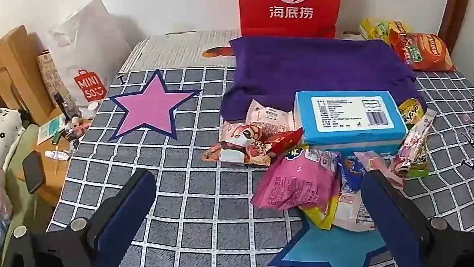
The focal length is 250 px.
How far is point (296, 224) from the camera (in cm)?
26.1
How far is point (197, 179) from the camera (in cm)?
31.4
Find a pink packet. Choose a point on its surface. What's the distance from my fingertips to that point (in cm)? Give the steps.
Where the fingertips would meet: pixel (258, 165), depth ~ 13.1 cm
Pink packet: pixel (301, 177), depth ~ 25.8 cm
Forward = object depth - fingertip depth = 25.8 - 13.1 = 12.7 cm
Right of the fingertips ~ 4.7 cm
Down from the fingertips ~ 4.9 cm
Total distance = sqrt(forward**2 + right**2 + down**2) = sqrt(12.7**2 + 4.7**2 + 4.9**2) = 14.4 cm
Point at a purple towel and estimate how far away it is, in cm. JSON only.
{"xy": [275, 68], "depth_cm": 49.6}
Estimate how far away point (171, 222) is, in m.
0.26
